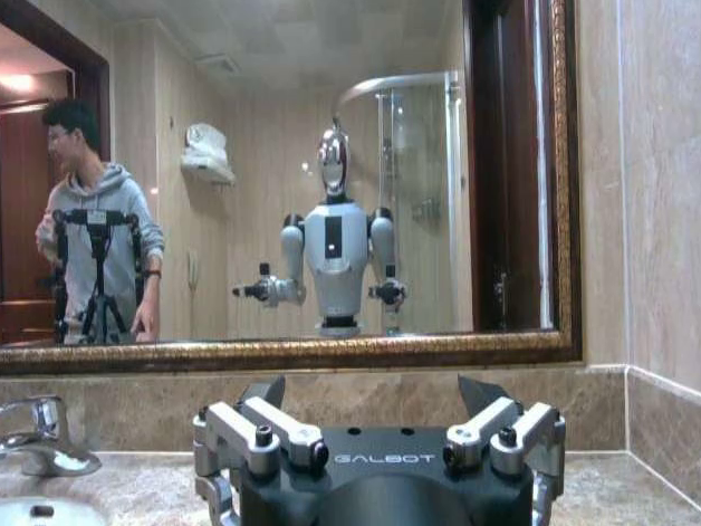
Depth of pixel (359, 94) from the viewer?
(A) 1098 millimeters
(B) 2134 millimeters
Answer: B
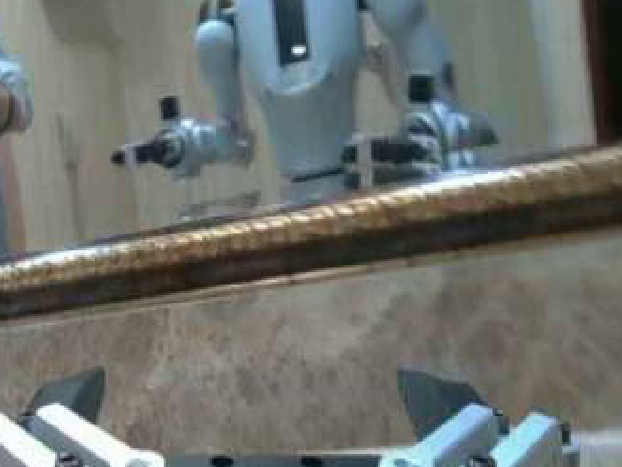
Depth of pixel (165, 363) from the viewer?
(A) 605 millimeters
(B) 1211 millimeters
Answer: A
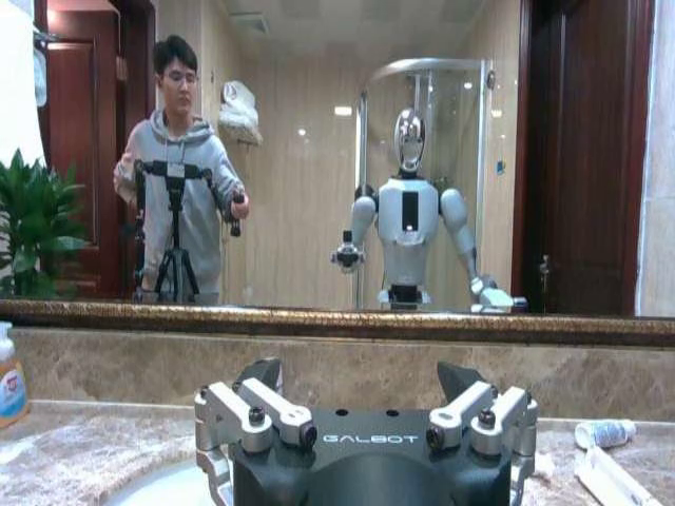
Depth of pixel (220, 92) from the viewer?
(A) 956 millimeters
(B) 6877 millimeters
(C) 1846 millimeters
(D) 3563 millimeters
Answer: C
